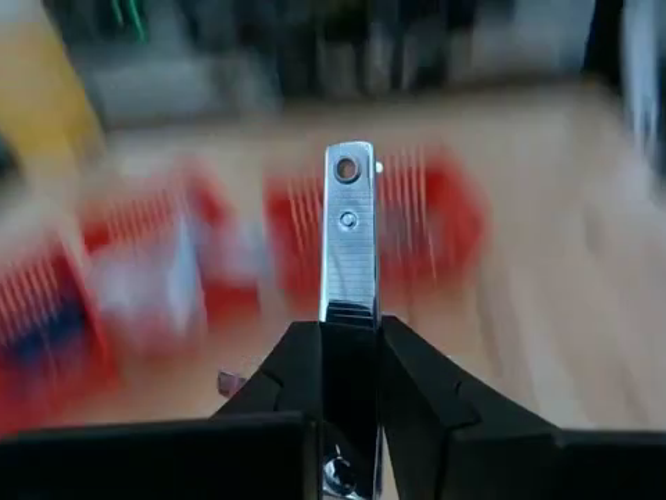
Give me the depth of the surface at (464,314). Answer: Its depth is about 29.4 centimetres.
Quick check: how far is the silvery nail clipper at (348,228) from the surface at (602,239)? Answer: Roughly 30.1 centimetres in a straight line.
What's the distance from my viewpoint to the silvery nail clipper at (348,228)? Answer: Depth: 9.7 centimetres.
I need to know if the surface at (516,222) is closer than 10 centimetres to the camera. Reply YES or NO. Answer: NO
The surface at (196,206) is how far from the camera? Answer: Roughly 33.9 centimetres.
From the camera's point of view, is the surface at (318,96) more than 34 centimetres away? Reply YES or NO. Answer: YES
